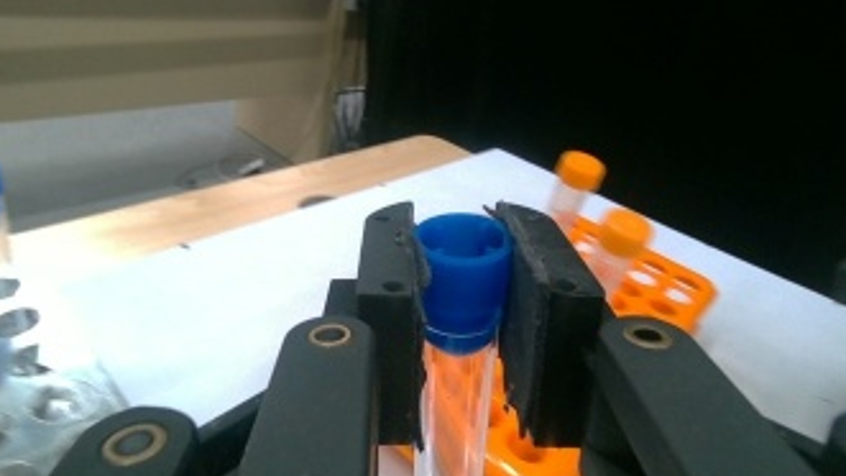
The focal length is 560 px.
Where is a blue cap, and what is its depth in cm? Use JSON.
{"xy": [463, 239], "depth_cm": 10.7}
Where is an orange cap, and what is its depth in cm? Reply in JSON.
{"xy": [627, 229], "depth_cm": 22.7}
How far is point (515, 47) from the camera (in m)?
1.312
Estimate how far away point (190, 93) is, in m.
1.616
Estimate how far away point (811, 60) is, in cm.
90.4
